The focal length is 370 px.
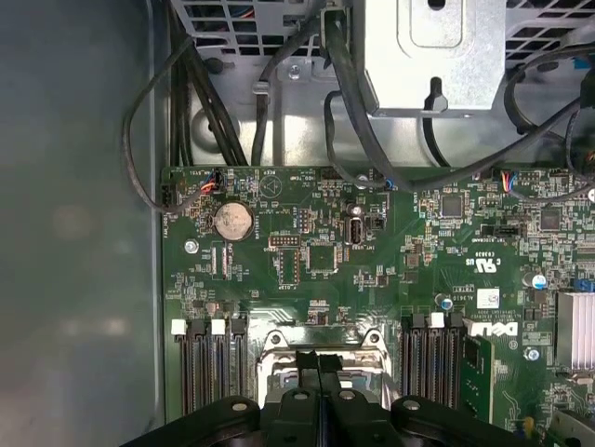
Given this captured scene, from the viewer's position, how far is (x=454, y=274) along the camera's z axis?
8.32 inches

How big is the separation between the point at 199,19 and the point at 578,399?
29.4 centimetres

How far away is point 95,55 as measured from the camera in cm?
13.8

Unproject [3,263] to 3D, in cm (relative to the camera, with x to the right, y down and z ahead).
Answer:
(-7.5, 0.9, 9.2)

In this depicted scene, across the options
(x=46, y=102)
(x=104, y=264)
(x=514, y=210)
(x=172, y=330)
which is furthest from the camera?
(x=514, y=210)

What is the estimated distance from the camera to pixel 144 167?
189mm

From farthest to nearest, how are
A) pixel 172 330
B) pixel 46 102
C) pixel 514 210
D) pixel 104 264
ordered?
1. pixel 514 210
2. pixel 172 330
3. pixel 104 264
4. pixel 46 102

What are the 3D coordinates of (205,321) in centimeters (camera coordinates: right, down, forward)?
(-5.1, 5.2, 20.6)

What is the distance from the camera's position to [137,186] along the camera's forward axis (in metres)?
0.17

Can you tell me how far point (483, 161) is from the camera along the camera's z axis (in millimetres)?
200

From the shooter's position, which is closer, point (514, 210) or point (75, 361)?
point (75, 361)

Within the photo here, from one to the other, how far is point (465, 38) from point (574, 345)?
0.18 m

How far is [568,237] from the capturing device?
21.3cm

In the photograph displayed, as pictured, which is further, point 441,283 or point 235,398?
point 441,283

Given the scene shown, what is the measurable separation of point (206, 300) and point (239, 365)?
0.135 ft

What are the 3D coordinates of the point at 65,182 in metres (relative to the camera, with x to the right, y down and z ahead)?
(-0.076, -0.015, 0.120)

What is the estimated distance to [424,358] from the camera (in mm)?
209

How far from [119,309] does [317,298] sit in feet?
0.34

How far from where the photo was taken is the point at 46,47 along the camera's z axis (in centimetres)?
11.0

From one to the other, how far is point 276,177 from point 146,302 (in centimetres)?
9.6

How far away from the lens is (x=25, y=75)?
101mm

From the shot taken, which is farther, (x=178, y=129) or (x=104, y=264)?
(x=178, y=129)

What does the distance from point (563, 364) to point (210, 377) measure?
0.20m
